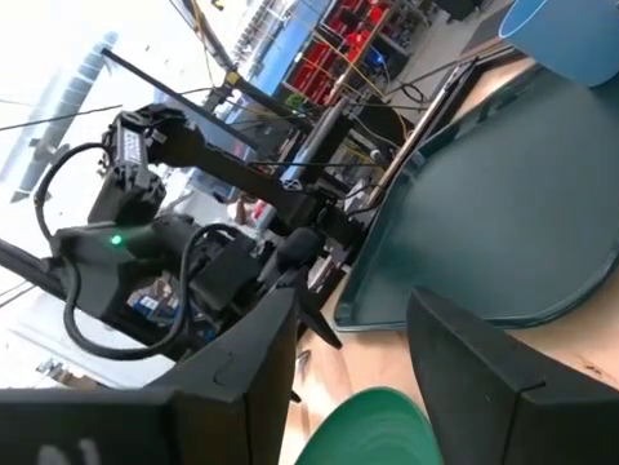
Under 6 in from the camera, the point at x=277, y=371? yes
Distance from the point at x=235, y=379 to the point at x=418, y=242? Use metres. The distance is about 0.520 m.
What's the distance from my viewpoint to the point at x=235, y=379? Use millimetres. The camera is 62 mm from the point at x=235, y=379.
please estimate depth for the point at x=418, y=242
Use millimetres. Its depth is about 557 mm.
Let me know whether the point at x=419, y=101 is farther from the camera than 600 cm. no
